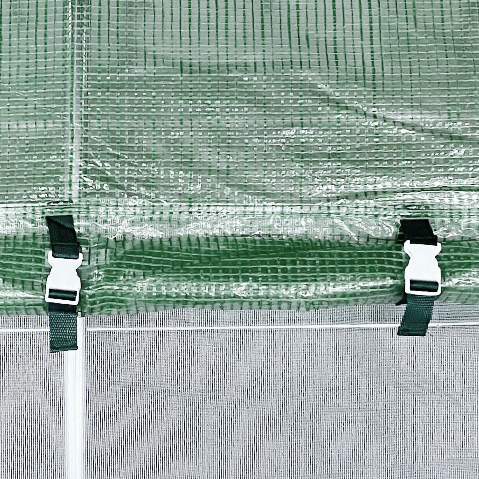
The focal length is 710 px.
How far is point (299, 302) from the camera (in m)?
0.650
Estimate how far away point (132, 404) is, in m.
0.701
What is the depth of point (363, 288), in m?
0.652
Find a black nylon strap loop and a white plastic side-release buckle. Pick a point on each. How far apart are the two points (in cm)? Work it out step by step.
Black nylon strap loop: at (56, 310), depth ≈ 64.2 cm
White plastic side-release buckle: at (422, 267), depth ≈ 64.6 cm
Difference across the image ≈ 33.4 cm
Depth difference = 64.6 - 64.2 = 0.4 cm
Straight-line distance = sqrt(difference across the image^2 + depth difference^2) = sqrt(33.4^2 + 0.4^2) = 33.4 cm
